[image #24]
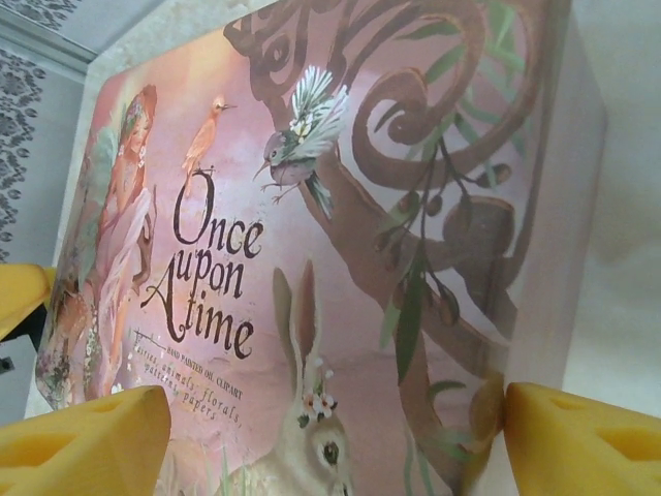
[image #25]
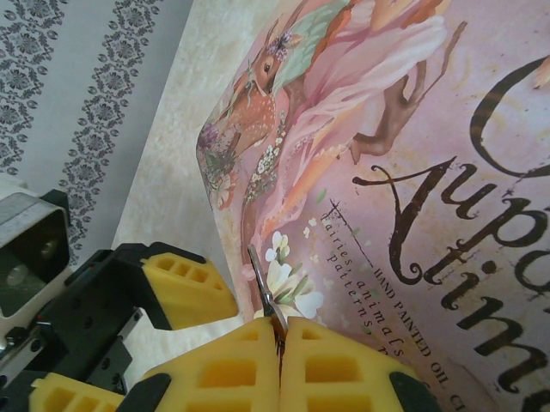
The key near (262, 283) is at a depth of 123 millimetres.
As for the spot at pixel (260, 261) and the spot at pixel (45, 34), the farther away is the spot at pixel (45, 34).
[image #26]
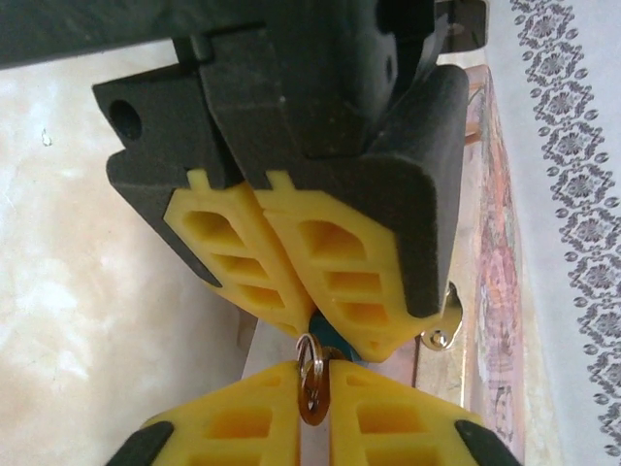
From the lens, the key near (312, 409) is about 84 millimetres away.
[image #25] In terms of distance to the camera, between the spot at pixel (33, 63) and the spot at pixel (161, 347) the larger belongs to the spot at pixel (33, 63).
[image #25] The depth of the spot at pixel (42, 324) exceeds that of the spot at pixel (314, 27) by 40 millimetres.
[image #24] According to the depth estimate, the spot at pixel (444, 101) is 82 millimetres from the camera.
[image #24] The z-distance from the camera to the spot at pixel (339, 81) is 101 millimetres.
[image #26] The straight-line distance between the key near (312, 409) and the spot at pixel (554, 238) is 548 millimetres.
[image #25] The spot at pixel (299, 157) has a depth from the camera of 120 millimetres.
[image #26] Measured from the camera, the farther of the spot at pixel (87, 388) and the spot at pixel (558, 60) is the spot at pixel (558, 60).
